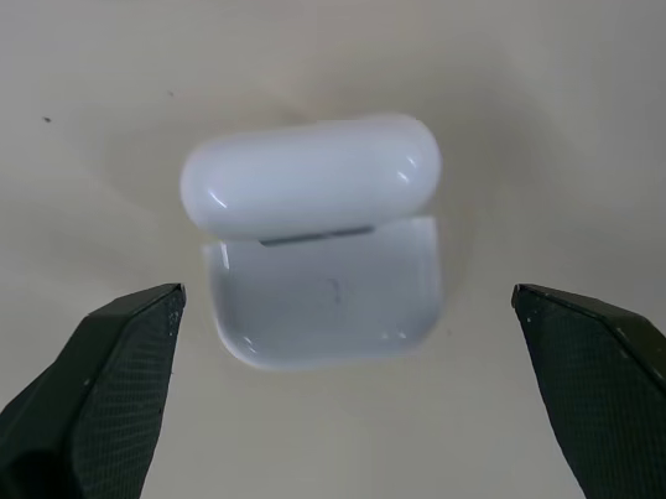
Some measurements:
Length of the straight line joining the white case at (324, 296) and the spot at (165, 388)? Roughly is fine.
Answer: 36 mm.
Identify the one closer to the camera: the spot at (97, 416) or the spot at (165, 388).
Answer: The spot at (97, 416).
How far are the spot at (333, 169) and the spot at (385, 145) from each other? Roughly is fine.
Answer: 11 mm.
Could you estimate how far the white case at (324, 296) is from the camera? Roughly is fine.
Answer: 103 mm.
